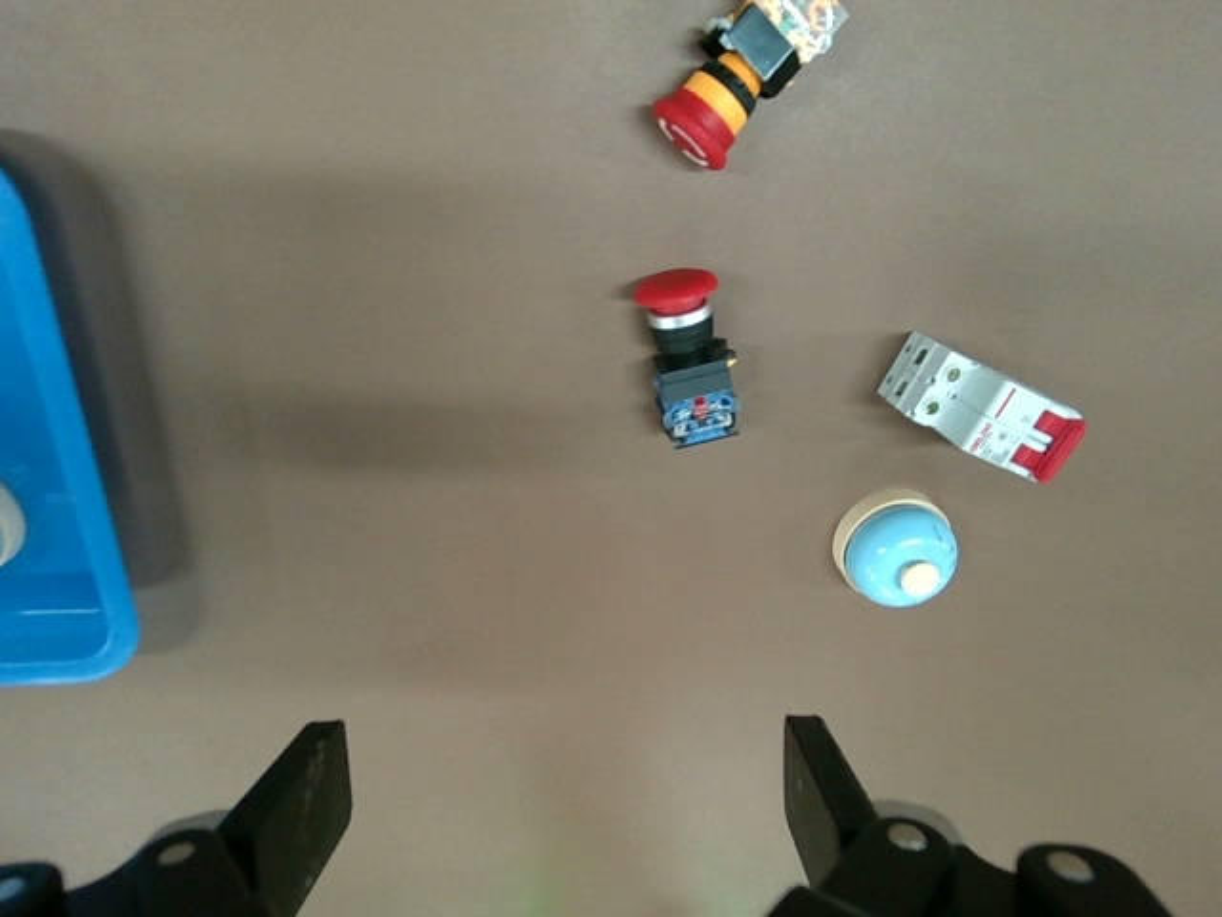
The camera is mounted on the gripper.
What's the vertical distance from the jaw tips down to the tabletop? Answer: 0.224 m
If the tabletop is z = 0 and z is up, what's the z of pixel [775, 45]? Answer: 0.027 m
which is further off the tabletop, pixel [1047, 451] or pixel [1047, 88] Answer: pixel [1047, 451]
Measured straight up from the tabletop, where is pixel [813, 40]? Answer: 0.026 m
